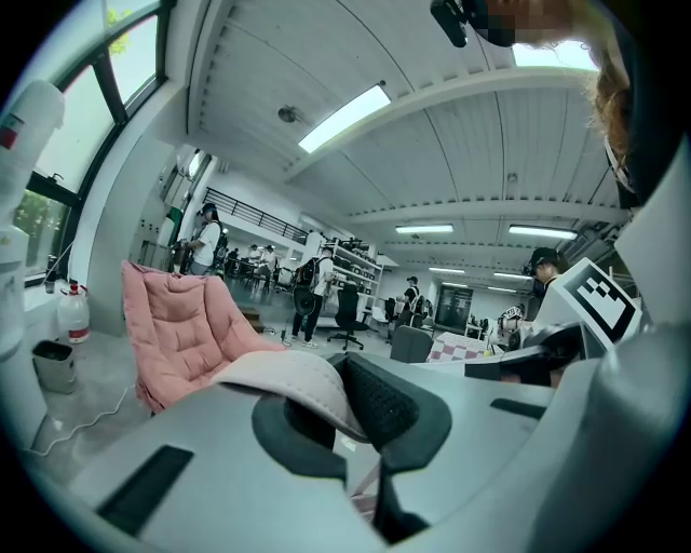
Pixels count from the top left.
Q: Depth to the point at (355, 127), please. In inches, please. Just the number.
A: 57.2
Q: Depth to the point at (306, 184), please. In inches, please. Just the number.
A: 122.8
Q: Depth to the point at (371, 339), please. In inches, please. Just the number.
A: 143.7
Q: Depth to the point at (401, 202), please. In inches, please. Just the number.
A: 118.8
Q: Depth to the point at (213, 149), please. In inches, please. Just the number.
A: 76.0
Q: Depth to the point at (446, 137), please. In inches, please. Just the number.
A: 54.5
